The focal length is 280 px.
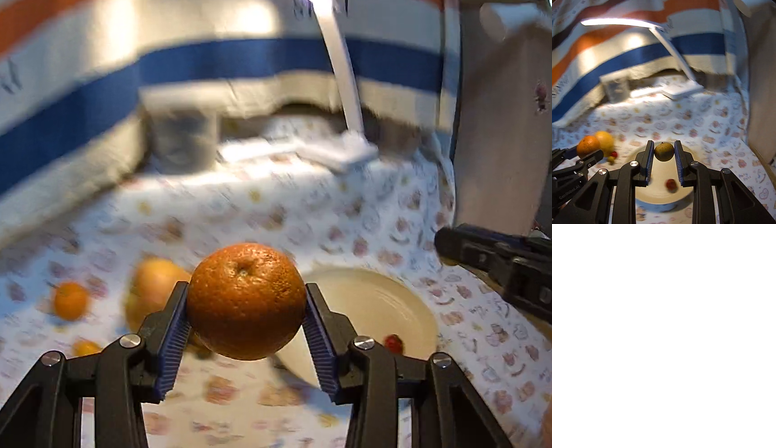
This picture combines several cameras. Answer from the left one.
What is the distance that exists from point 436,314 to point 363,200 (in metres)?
0.20

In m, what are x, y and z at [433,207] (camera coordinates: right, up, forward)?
(0.313, 0.030, 0.484)

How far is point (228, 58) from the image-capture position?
0.31 meters

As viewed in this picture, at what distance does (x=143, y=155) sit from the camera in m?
0.30

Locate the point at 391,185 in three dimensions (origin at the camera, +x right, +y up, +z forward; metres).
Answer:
(0.192, 0.062, 0.426)

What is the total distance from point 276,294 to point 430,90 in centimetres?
38.6

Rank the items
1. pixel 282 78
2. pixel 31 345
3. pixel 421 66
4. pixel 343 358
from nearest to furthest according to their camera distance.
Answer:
1. pixel 343 358
2. pixel 31 345
3. pixel 421 66
4. pixel 282 78

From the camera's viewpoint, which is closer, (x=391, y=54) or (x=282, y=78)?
(x=391, y=54)

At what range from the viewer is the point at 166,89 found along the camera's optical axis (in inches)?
10.00

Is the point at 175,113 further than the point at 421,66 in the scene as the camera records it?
No

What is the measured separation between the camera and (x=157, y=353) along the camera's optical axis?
7.0cm

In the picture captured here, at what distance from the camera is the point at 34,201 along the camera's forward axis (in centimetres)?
19.9

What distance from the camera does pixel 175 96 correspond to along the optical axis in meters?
0.26

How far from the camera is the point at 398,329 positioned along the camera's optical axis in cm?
29.4

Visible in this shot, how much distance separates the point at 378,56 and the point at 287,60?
0.464 feet

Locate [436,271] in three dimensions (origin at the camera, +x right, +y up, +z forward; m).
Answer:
(0.301, -0.089, 0.453)

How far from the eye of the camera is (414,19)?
10.50 inches

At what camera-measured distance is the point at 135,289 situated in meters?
0.23

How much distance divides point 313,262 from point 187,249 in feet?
0.61

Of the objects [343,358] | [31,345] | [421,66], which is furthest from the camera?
[421,66]

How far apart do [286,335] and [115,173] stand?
0.809 ft

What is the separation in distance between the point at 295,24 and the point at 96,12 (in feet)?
0.97

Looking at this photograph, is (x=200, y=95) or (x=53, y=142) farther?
(x=200, y=95)
